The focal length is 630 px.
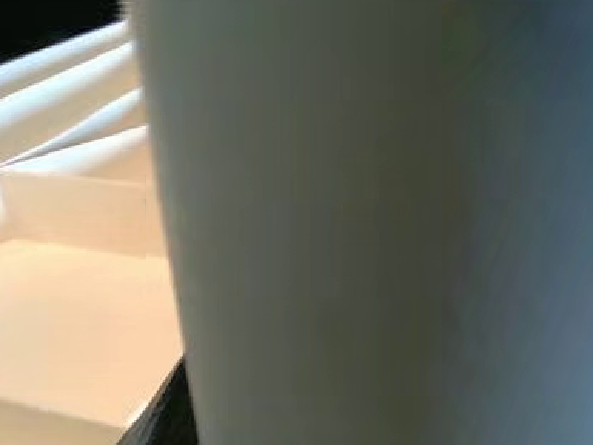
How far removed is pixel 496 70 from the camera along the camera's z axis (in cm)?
4.1

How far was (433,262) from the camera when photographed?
0.151 ft

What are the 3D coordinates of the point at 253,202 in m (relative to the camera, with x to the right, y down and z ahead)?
(-0.003, -0.002, 0.051)

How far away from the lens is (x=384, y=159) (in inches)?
1.77

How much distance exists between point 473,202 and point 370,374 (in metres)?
0.017

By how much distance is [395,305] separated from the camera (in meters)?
0.048

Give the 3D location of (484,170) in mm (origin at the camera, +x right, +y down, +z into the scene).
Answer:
(13, -4, 43)

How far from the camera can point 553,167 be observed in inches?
1.66

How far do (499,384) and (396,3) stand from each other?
0.098 feet

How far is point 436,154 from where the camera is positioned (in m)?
0.044

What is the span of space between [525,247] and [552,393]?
0.013 m

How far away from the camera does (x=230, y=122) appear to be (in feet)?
0.166

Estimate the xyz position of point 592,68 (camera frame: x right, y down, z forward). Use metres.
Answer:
(0.019, -0.010, 0.040)

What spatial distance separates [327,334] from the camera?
0.169 ft

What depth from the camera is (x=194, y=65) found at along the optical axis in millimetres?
51
